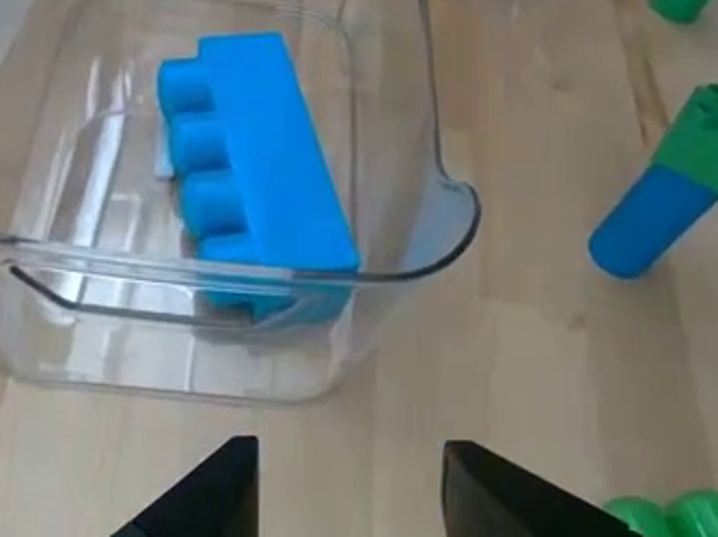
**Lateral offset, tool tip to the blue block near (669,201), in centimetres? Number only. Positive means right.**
15.2

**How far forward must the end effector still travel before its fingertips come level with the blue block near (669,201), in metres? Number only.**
0.191

